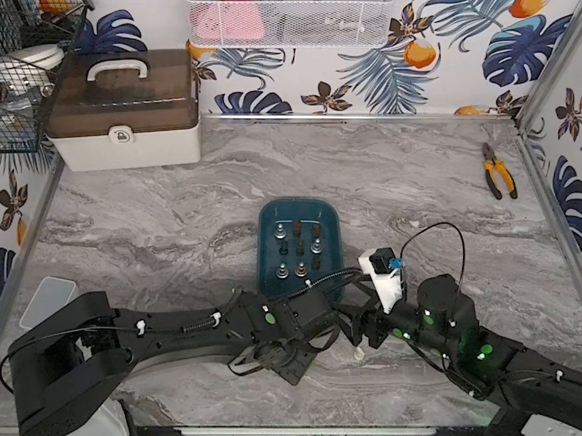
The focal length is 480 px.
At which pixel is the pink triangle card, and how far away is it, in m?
(235, 6), 0.942 m
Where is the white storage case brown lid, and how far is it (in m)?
(119, 109), 1.041 m
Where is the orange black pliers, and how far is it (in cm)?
(493, 167), 113.2 cm
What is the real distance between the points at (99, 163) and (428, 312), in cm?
81.3
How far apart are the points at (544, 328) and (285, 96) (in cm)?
76.7
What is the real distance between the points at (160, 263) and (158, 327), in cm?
49.6
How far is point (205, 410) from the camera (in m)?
0.81
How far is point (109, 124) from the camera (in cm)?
101.1
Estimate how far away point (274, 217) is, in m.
1.00
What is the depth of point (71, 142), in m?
1.03
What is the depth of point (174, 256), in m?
0.99
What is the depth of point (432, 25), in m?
1.06
